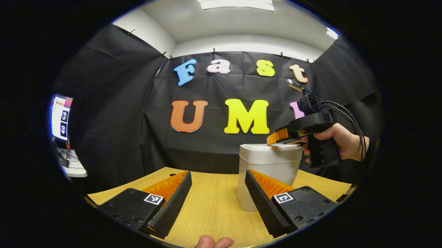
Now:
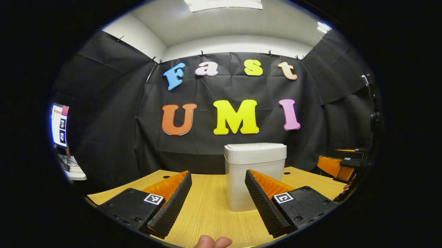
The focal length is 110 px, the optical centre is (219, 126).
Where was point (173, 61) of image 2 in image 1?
[183, 57]
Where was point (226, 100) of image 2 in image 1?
[238, 99]
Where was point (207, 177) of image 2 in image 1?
[215, 177]
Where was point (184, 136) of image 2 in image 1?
[193, 133]
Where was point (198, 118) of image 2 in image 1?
[208, 116]
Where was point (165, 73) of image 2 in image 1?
[175, 69]
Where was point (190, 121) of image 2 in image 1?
[200, 118]
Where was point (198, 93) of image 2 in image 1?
[209, 90]
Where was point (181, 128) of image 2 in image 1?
[191, 125]
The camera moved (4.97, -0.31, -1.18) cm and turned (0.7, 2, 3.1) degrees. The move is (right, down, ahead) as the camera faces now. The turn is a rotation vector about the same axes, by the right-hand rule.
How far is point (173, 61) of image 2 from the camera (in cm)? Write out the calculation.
Match in image 1: (183, 57)
Lens distortion: too large to triangulate
Depth ~ 93.6 cm
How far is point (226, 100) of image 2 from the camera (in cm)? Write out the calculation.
Match in image 1: (238, 99)
Lens distortion: small
Without the rotation = (238, 99) rotated by (-0.7, -2, -3.1) degrees = (233, 100)
Disparity in x = 233 - 226 = 7 px, too small to triangulate
Depth ~ 82.3 cm
